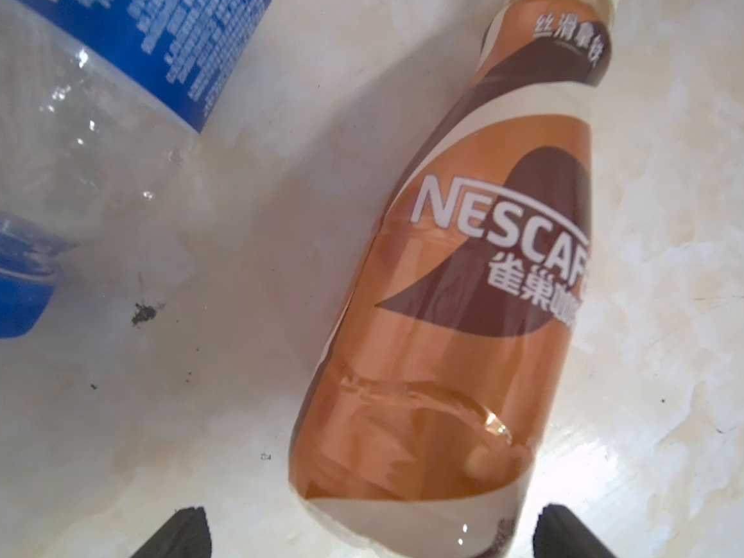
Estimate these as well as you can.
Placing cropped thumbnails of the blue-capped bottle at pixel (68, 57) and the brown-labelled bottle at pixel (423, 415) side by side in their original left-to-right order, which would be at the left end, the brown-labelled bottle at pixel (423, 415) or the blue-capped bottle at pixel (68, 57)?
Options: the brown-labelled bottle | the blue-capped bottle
the blue-capped bottle

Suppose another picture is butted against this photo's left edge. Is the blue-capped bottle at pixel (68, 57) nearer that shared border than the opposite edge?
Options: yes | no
yes

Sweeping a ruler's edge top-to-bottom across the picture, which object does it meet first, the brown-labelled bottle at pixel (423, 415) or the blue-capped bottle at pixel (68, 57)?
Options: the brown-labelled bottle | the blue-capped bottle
the blue-capped bottle

